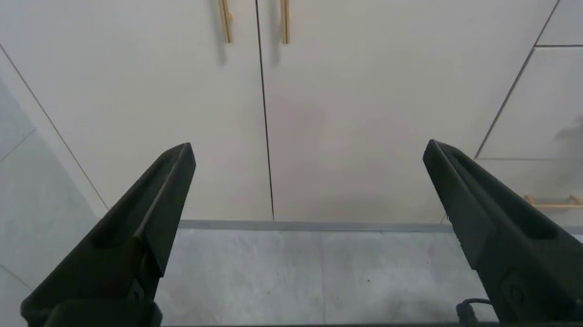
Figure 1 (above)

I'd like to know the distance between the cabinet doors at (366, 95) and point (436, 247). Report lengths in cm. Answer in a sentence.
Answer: The actual distance between the cabinet doors at (366, 95) and point (436, 247) is close to 52.5 cm.
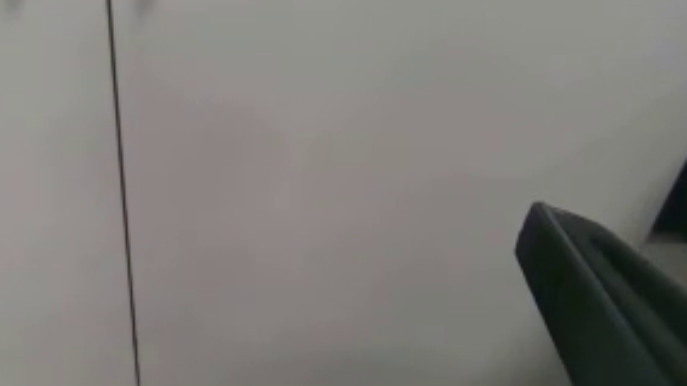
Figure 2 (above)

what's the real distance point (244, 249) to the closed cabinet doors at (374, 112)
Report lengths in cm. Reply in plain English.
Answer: Straight-line distance, point (244, 249) to the closed cabinet doors at (374, 112): 15.0 cm.
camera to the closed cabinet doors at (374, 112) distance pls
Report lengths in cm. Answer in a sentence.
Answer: The distance between the camera and the closed cabinet doors at (374, 112) comes out to 55.1 cm.
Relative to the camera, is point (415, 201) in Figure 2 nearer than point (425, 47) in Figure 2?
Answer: no
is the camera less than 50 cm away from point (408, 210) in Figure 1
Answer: no
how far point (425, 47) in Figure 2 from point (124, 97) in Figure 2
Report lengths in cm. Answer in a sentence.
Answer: The segment joining point (425, 47) in Figure 2 and point (124, 97) in Figure 2 has a length of 19.7 cm.
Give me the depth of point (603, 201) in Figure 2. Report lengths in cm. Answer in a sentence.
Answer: Looking through the camera, point (603, 201) in Figure 2 is about 63.2 cm away.
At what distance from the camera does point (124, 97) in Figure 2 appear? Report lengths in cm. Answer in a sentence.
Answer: In camera coordinates, point (124, 97) in Figure 2 has a depth of 51.3 cm.
